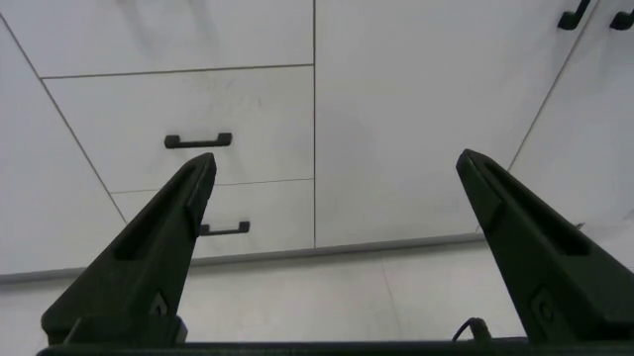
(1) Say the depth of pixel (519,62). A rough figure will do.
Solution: approx. 0.50 m
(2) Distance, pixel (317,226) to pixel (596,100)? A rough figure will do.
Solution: approx. 0.57 m
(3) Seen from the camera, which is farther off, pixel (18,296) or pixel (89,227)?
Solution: pixel (18,296)
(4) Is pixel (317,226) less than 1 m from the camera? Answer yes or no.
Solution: yes
